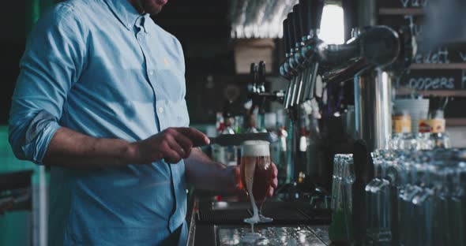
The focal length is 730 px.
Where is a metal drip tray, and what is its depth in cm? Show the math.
Position in the image: (268, 210)
Edges: (198, 215), (329, 215)
Span in the image = 329 − 198 = 131 px
Physical span ≈ 33.2 cm
Depth = focal length × physical span ÷ span in the image = 730 × 33.2 ÷ 131 = 185.0 cm
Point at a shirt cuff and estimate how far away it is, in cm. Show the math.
Position in the image: (40, 143)
Edges: (30, 158), (55, 121)
Span in the image = √((55 − 30)² + (158 − 121)²) = 45 px
Physical span ≈ 9.6 cm
Depth = focal length × physical span ÷ span in the image = 730 × 9.6 ÷ 45 = 155.7 cm
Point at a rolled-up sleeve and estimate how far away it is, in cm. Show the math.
Position in the image: (45, 80)
Edges: (21, 158), (69, 5)
Span in the image = √((69 − 21)² + (158 − 5)²) = 160 px
Physical span ≈ 35.2 cm
Depth = focal length × physical span ÷ span in the image = 730 × 35.2 ÷ 160 = 160.6 cm
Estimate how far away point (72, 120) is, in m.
1.684
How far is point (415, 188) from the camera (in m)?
1.248
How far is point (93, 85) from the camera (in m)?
1.690
